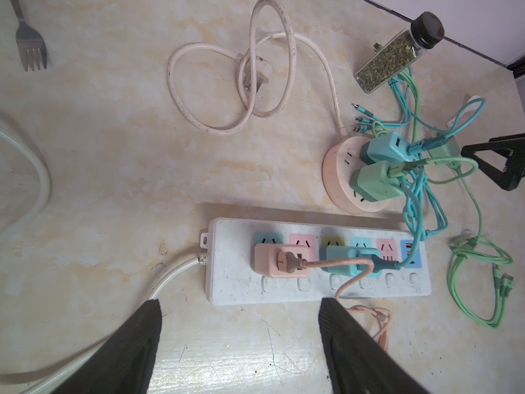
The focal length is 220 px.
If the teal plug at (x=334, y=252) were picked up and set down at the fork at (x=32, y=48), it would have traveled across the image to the left.
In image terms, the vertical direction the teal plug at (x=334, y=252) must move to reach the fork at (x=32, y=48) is up.
